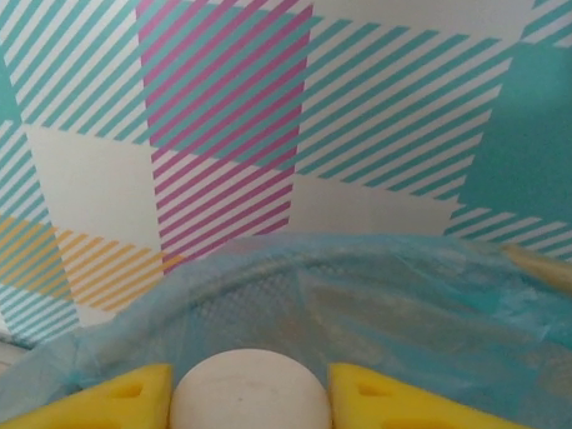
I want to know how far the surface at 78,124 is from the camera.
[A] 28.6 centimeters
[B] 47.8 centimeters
A
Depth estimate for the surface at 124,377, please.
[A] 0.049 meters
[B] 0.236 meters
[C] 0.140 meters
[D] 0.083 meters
D
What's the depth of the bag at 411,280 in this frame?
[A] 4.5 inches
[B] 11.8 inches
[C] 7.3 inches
C
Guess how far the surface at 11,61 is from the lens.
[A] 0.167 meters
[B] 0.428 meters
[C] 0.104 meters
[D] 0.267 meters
D
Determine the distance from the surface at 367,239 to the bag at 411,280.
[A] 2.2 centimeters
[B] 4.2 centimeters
A
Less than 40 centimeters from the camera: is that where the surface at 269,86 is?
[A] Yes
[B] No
A
